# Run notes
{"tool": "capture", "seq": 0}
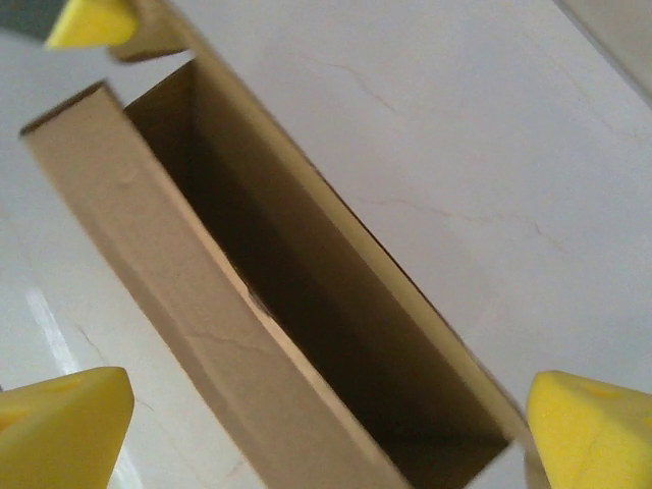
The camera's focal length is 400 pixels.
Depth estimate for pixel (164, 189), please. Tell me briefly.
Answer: Roughly 19.4 cm from the viewpoint.
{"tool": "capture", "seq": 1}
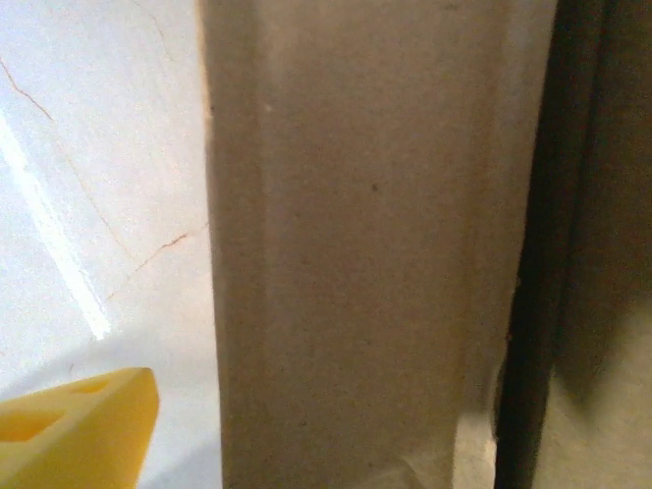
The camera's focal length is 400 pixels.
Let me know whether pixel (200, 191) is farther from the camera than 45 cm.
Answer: no
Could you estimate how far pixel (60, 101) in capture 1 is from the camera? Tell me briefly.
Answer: About 17.9 cm.
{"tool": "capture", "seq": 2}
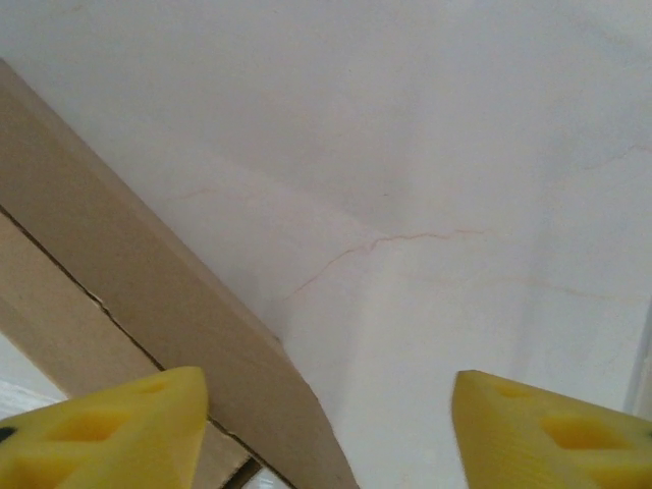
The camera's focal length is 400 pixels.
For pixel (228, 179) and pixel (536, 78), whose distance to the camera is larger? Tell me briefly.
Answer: Pixel (536, 78) is the more distant one.
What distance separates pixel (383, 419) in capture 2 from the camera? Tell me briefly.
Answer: I'd estimate 31.1 cm.
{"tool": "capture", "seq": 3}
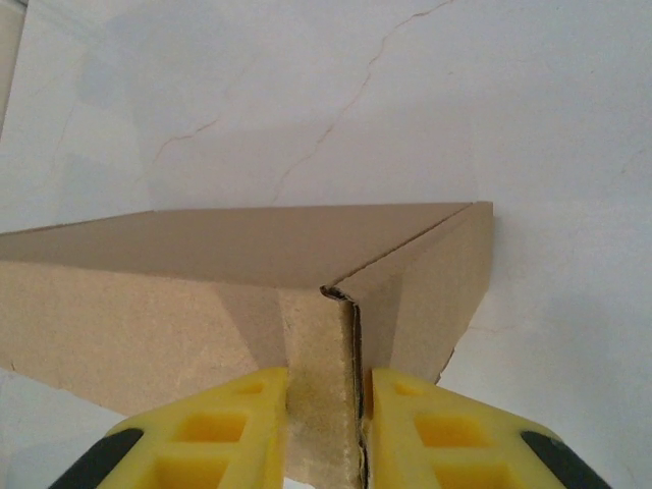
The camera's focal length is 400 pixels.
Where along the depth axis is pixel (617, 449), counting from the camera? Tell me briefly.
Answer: I'd say 18.2 cm.
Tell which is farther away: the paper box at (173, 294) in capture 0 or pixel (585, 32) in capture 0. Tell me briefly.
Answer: Pixel (585, 32) in capture 0 is the more distant one.
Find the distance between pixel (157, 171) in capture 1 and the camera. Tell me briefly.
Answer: Approximately 19.6 cm.
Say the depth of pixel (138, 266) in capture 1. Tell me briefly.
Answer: It's roughly 20.3 cm from the lens.
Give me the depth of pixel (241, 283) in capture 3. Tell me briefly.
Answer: Somewhere near 9.8 cm.
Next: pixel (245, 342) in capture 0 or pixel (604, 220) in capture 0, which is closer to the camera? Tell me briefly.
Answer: Pixel (245, 342) in capture 0 is in front.
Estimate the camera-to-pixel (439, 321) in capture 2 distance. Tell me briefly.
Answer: It's 32.9 cm away.
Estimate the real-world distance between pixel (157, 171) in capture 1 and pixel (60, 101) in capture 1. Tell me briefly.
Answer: Around 5.0 cm.
